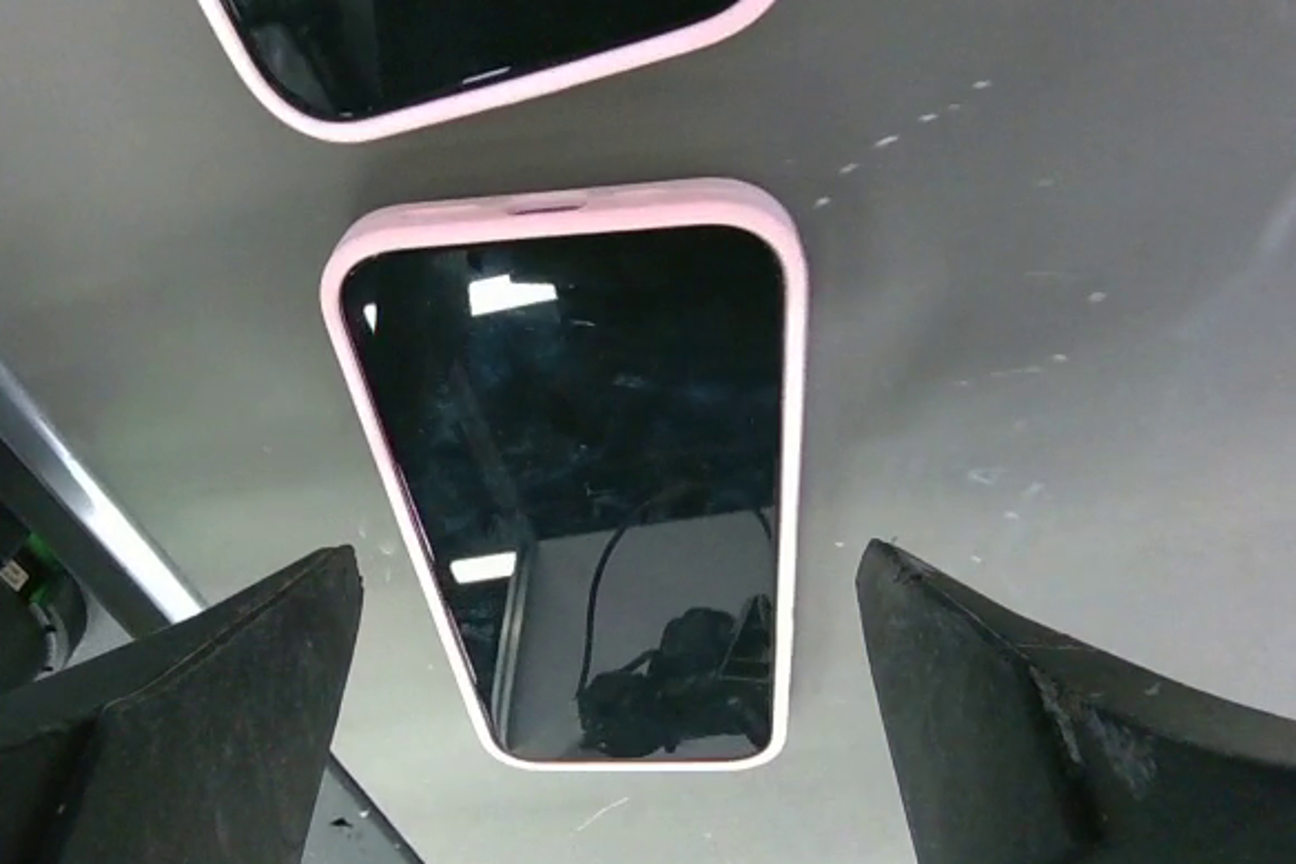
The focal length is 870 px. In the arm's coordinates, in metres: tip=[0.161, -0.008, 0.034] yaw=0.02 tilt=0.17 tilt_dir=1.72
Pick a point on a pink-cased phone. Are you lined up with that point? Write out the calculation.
Pink-cased phone: pixel (692, 202)
Going straight down, the gripper lands at: (606, 502)
Offset right in the image ≈ 0.013 m
Offset up in the image ≈ 0.059 m
Image right, in the arm's axes = (cos(yaw), sin(yaw)) = (cos(0.02), sin(0.02)) = (1.000, 0.020)
Image up, in the arm's axes = (-sin(yaw), cos(yaw)) = (-0.020, 1.000)
Move = offset right × image right + offset up × image up = 0.013 × (1.000, 0.020) + 0.059 × (-0.020, 1.000) = (0.012, 0.059) m
Target = tip + move = (0.161, -0.008) + (0.012, 0.059) = (0.173, 0.051) m
Distance to move = √(0.012² + 0.059²) = 0.060 m
Lined up (within 0.02 m)? 0.060 ≥ 0.02, so no
